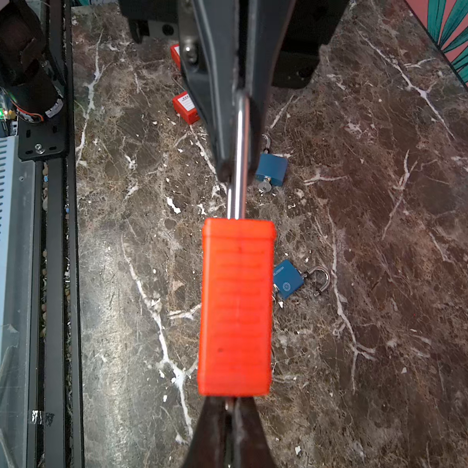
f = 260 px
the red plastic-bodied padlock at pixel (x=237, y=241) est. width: 0.02 m
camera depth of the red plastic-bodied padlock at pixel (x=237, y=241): 0.07 m
